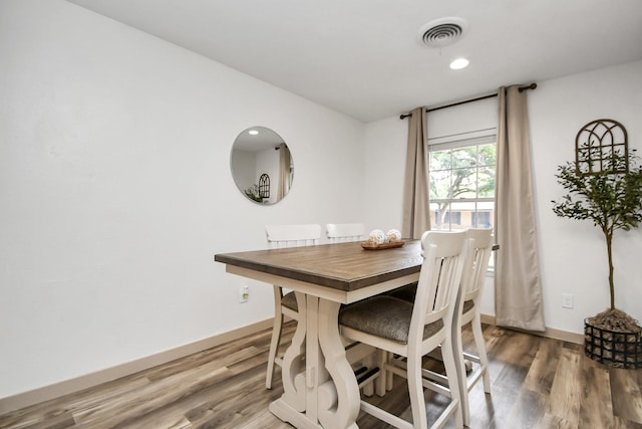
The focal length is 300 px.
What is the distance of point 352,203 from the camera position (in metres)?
3.94

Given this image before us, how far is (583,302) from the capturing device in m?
2.57

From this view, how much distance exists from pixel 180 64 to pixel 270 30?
77 cm

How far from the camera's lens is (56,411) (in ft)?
5.31

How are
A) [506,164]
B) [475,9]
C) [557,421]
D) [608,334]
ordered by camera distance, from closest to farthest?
[557,421] < [475,9] < [608,334] < [506,164]

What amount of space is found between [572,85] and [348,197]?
7.93 ft

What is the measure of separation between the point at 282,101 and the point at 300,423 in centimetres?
270

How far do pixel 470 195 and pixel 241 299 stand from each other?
2.65 m

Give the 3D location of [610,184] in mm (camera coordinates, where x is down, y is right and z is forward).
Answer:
(-244, 2346, 2422)

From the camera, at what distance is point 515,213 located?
2.81 m

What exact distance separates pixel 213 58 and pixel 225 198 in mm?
1149

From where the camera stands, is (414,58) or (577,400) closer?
(577,400)

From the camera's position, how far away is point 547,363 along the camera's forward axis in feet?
7.16

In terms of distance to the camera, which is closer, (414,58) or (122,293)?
(122,293)

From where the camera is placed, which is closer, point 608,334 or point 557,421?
point 557,421

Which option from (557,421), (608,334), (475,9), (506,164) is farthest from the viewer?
(506,164)

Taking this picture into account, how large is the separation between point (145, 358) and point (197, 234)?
0.92 metres

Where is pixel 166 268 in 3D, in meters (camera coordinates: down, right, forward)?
(0.40, -1.14, 2.21)

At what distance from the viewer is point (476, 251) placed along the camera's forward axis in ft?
5.44

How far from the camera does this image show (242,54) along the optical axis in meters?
2.39

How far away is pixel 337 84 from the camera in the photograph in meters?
2.93

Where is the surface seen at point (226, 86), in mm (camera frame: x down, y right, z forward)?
(-1095, -815, 2568)

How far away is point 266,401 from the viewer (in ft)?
5.60
